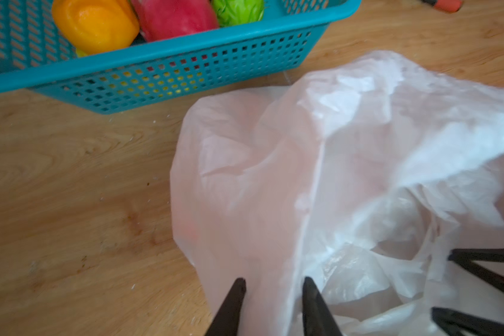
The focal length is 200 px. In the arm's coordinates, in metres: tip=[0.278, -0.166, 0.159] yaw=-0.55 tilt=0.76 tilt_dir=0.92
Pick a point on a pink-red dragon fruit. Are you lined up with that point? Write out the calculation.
Pink-red dragon fruit: at (176, 15)
Spot straight below the gripper: (270, 289)
Error right in the image ≈ -0.089 m
Error up in the image ≈ 0.223 m
Image right, in the arm's axes = (cos(yaw), sin(yaw)) = (cos(-0.55), sin(-0.55)) = (0.853, -0.523)
Image up, in the arm's axes = (-sin(yaw), cos(yaw)) = (0.523, 0.853)
Move = error right × image right + error up × image up = -0.089 × (0.853, -0.523) + 0.223 × (0.523, 0.853) = (0.041, 0.237) m
Target = tip + move = (0.278, -0.166) + (0.041, 0.237) = (0.319, 0.071) m
Length of the move = √(0.041² + 0.237²) = 0.241 m
Lined up (within 0.02 m)? 0.241 ≥ 0.02, so no
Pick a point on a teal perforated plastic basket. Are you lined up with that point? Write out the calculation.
Teal perforated plastic basket: at (217, 39)
Spot straight below the gripper: (270, 289)
Error right in the image ≈ -0.042 m
Error up in the image ≈ 0.177 m
Image right, in the arm's axes = (cos(yaw), sin(yaw)) = (cos(-0.55), sin(-0.55)) = (0.853, -0.523)
Image up, in the arm's axes = (-sin(yaw), cos(yaw)) = (0.523, 0.853)
Move = error right × image right + error up × image up = -0.042 × (0.853, -0.523) + 0.177 × (0.523, 0.853) = (0.057, 0.173) m
Target = tip + move = (0.278, -0.166) + (0.057, 0.173) = (0.335, 0.007) m
Length of the move = √(0.057² + 0.173²) = 0.182 m
Lined up (within 0.02 m)? 0.182 ≥ 0.02, so no
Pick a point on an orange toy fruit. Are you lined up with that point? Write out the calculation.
Orange toy fruit: at (94, 25)
Spot straight below the gripper: (270, 289)
Error right in the image ≈ -0.169 m
Error up in the image ≈ 0.214 m
Image right, in the arm's axes = (cos(yaw), sin(yaw)) = (cos(-0.55), sin(-0.55)) = (0.853, -0.523)
Image up, in the arm's axes = (-sin(yaw), cos(yaw)) = (0.523, 0.853)
Move = error right × image right + error up × image up = -0.169 × (0.853, -0.523) + 0.214 × (0.523, 0.853) = (-0.032, 0.271) m
Target = tip + move = (0.278, -0.166) + (-0.032, 0.271) = (0.246, 0.105) m
Length of the move = √((-0.032)² + 0.271²) = 0.273 m
Lined up (within 0.02 m)? 0.273 ≥ 0.02, so no
